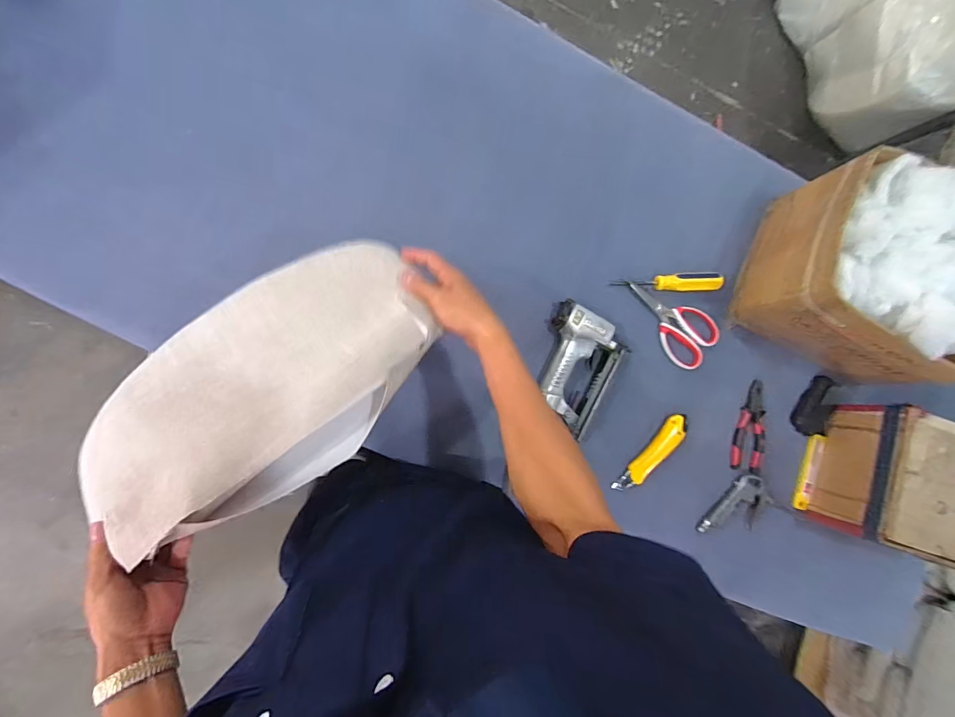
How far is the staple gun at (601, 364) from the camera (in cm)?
68.2
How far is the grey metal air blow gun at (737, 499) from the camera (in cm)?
71.5
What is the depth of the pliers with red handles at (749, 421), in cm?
73.2
